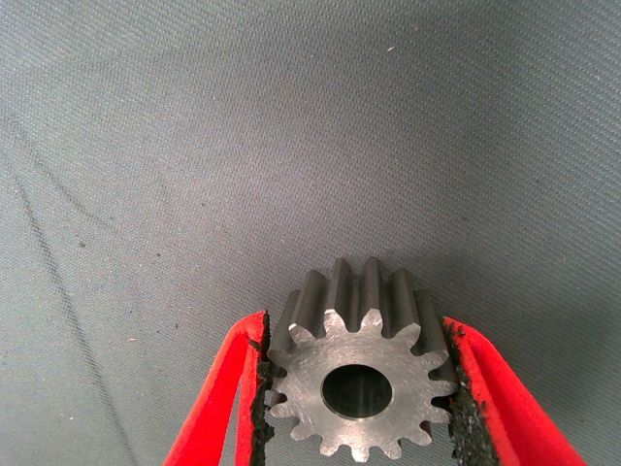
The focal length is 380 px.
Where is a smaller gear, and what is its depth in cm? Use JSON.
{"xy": [359, 389], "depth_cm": 8.5}
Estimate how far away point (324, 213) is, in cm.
9.6
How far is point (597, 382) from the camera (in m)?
0.10
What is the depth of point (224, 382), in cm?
7.0
